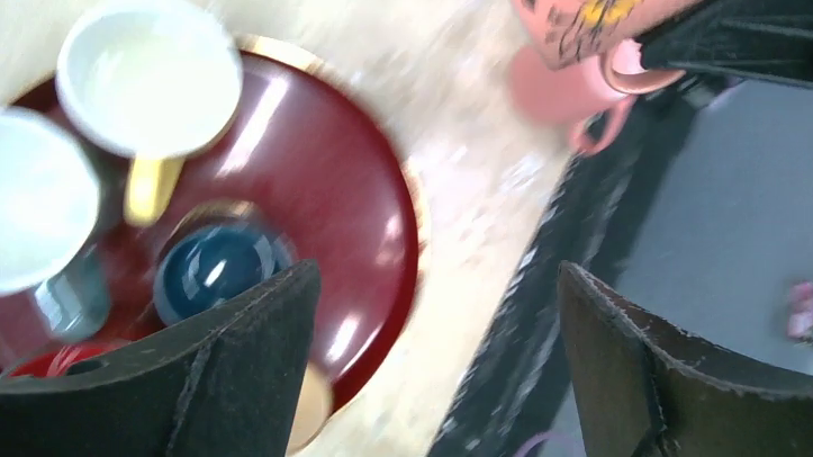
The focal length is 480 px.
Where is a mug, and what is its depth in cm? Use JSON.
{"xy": [150, 60], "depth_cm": 26.3}
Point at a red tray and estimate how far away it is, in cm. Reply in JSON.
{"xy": [303, 159], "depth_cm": 37.8}
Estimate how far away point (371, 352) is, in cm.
39.6
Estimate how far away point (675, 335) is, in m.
0.089
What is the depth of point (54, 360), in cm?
24.1
